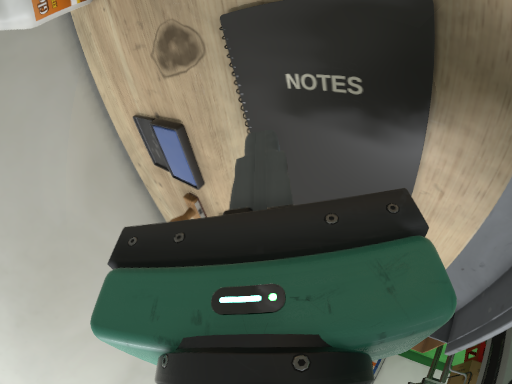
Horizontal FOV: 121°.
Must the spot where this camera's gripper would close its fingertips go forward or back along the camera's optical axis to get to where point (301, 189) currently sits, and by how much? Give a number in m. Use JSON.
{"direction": "forward", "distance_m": 0.069}

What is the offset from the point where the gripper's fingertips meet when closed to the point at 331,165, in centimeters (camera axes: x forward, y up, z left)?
(2.7, -1.1, -5.6)

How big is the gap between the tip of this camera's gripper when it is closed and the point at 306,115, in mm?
42

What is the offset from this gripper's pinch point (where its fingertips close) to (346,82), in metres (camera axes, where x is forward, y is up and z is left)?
(-0.026, 0.037, -0.053)

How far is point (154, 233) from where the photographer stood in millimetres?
83

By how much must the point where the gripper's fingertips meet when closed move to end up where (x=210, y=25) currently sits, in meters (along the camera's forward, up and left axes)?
(0.014, 0.113, 0.045)

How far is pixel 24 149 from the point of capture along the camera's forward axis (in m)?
0.333

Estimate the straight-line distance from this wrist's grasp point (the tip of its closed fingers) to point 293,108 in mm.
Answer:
41

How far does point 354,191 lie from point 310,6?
14.4 centimetres

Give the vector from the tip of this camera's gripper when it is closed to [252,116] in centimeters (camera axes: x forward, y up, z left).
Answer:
(4.5, 3.4, 0.8)

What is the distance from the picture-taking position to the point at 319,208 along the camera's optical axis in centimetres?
7.6

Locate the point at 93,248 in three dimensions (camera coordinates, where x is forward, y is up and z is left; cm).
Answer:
(54.6, -15.4, 44.3)

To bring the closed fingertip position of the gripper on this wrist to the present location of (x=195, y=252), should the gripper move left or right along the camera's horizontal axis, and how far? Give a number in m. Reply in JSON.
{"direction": "left", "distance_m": 0.024}

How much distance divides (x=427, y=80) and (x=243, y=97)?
0.144m

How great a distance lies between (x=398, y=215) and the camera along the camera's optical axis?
0.216 ft

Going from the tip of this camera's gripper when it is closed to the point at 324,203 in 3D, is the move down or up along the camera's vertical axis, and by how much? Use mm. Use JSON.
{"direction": "down", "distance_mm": 36}

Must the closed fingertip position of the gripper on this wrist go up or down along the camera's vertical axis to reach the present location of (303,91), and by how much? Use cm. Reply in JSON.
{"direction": "up", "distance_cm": 3.9}

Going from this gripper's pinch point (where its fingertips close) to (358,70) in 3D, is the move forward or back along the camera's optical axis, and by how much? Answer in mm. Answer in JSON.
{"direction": "back", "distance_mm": 36}

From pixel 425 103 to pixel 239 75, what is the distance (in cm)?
14.1

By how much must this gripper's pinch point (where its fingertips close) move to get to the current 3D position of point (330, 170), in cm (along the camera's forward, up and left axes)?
(3.1, -1.5, -5.7)
